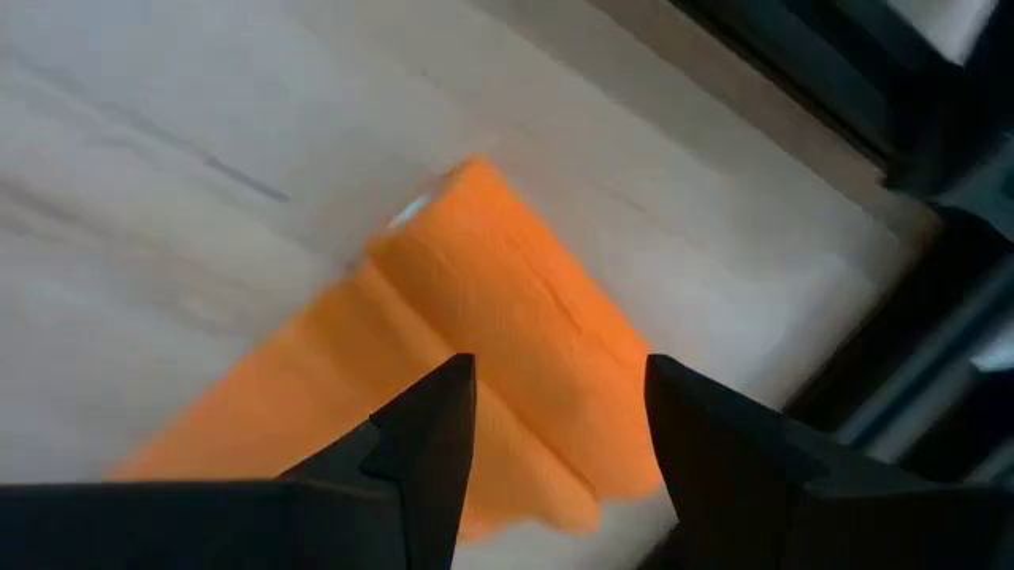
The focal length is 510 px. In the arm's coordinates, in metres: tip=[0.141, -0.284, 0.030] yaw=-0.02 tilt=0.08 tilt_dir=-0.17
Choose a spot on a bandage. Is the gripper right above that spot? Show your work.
Bandage: pixel (507, 342)
Where the gripper would land: (548, 328)
Offset right in the image: about -0.010 m
Offset up in the image: about -0.003 m
Image right, in the arm's axes = (cos(yaw), sin(yaw)) = (cos(-0.02), sin(-0.02)) = (1.000, -0.020)
Image up, in the arm's axes = (-sin(yaw), cos(yaw)) = (0.020, 1.000)
Move = offset right * image right + offset up * image up = -0.010 * (1.000, -0.020) + (-0.003) * (0.020, 1.000) = (-0.010, -0.003) m
New position = tip + move = (0.141, -0.284) + (-0.010, -0.003) = (0.131, -0.287) m
Distance to move = sqrt((-0.010)^2 + (-0.003)^2) = 0.010 m
Lined up (within 0.02 m)? 0.010 < 0.02, so yes
